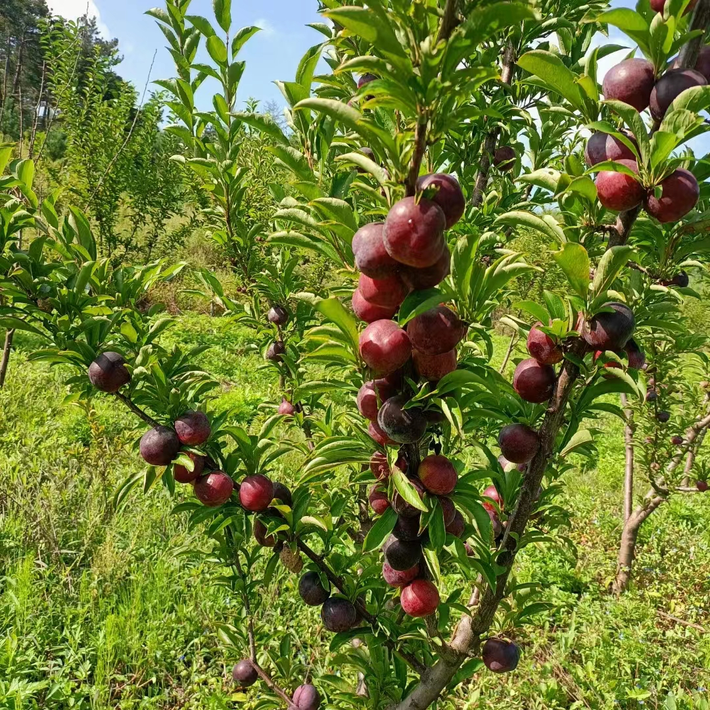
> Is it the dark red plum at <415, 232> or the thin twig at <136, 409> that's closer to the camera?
The dark red plum
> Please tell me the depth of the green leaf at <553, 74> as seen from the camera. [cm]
Around 52.2 cm
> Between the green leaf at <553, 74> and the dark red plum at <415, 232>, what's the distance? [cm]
Around 23.0 cm
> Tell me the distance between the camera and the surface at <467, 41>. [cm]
Around 41.8 cm
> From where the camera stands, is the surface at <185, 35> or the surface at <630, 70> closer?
The surface at <630, 70>
